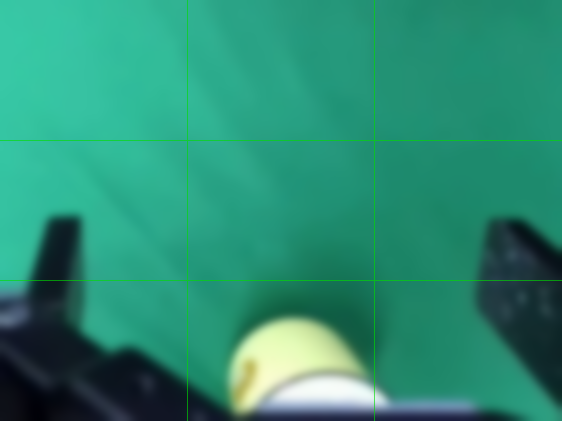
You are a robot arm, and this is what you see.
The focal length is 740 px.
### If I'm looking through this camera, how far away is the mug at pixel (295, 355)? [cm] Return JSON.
{"result_cm": 45}

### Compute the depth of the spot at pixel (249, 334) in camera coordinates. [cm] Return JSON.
{"result_cm": 51}

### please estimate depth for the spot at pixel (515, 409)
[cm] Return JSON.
{"result_cm": 57}

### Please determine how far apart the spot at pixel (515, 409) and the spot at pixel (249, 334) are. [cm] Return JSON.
{"result_cm": 20}

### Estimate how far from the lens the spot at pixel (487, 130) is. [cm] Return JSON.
{"result_cm": 50}

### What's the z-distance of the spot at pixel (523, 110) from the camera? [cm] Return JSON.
{"result_cm": 51}

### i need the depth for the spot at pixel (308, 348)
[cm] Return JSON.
{"result_cm": 46}

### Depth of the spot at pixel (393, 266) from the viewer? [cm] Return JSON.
{"result_cm": 52}

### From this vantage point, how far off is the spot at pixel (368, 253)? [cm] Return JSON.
{"result_cm": 51}

